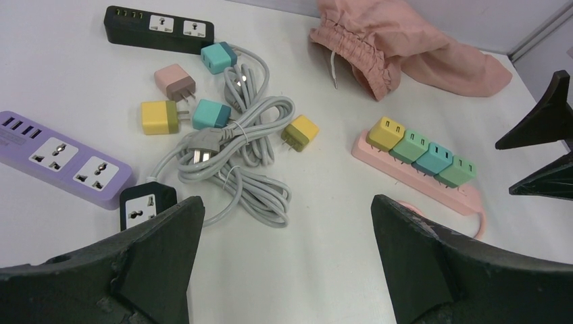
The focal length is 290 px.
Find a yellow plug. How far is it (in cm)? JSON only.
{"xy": [301, 131], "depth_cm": 43.7}
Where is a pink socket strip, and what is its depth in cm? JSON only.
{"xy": [460, 198], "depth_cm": 46.6}
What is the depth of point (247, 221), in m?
0.38
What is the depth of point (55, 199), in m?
0.33
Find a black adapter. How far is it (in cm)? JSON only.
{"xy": [140, 28], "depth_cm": 43.4}
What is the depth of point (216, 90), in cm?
46.2
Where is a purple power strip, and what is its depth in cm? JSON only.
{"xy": [40, 152], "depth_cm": 32.2}
